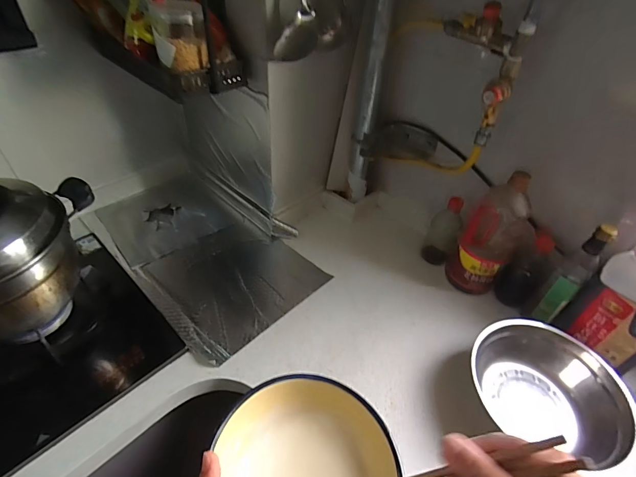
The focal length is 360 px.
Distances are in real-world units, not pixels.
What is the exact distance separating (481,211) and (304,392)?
1.758ft

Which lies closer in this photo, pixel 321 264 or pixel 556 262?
pixel 556 262

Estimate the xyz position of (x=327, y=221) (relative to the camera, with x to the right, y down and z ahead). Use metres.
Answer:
(0.027, -0.049, 1.023)

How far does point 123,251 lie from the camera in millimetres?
885

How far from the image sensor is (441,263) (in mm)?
909

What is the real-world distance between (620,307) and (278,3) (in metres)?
0.812

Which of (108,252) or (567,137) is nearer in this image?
(567,137)

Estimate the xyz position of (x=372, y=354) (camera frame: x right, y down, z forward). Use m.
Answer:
(0.108, 0.231, 0.712)

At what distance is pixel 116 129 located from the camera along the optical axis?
3.201ft

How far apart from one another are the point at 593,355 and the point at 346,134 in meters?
0.707

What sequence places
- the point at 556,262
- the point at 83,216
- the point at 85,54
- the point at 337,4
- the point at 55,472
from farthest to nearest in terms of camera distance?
1. the point at 83,216
2. the point at 85,54
3. the point at 556,262
4. the point at 337,4
5. the point at 55,472

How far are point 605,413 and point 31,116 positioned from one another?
132.0 cm

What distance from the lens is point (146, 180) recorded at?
106.8 cm

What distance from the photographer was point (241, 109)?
796mm

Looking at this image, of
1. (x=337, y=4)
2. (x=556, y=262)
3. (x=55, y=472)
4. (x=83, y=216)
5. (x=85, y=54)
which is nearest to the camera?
(x=55, y=472)

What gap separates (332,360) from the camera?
69.7cm

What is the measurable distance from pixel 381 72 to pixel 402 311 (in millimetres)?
532

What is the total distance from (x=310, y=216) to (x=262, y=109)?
35.4cm

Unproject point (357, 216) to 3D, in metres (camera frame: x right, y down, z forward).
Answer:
(0.112, -0.061, 1.013)

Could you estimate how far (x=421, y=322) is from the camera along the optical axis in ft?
2.548

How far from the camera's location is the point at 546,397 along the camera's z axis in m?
0.672

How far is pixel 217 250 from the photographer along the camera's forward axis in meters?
0.898

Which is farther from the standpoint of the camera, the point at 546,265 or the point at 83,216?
the point at 83,216
